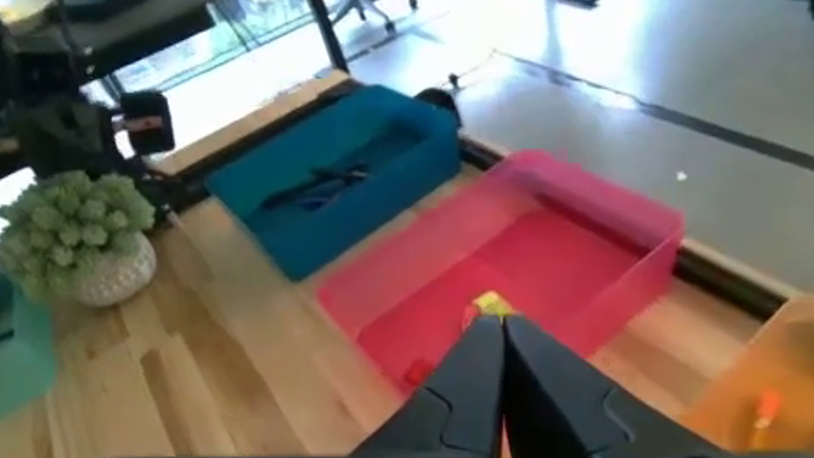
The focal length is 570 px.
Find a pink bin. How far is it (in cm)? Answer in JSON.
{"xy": [544, 236], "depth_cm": 55.2}
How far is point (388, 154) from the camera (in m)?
0.725
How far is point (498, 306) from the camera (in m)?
0.483
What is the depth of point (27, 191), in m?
0.546
